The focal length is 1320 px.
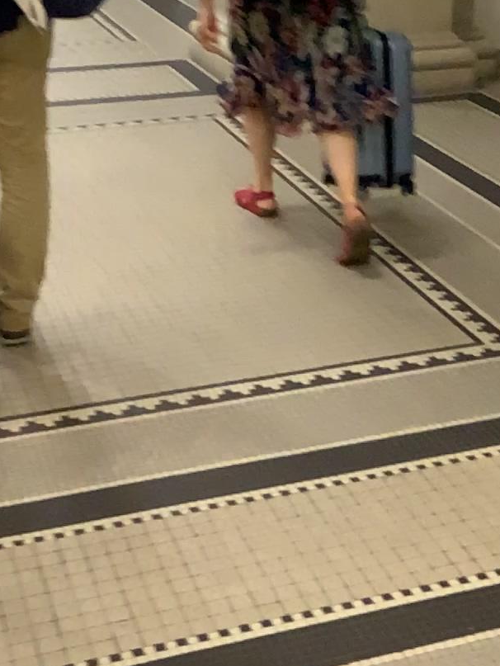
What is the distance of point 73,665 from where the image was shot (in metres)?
2.33

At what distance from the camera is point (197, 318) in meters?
3.68

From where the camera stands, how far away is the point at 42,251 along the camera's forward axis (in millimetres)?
3538

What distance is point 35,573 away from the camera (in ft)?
8.50

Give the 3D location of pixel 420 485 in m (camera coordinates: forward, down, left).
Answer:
(2.87, 0.33, -0.37)

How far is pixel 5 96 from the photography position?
3.39 m

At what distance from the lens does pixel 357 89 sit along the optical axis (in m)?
4.03

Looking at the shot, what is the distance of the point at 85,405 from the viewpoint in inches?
127

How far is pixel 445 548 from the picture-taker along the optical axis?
264 centimetres

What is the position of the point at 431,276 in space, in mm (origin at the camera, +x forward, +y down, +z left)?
(3971, -173, -552)

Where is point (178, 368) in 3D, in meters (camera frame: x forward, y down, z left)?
(3.40, 0.09, 0.18)

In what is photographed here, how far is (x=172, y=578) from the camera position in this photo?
8.41 ft
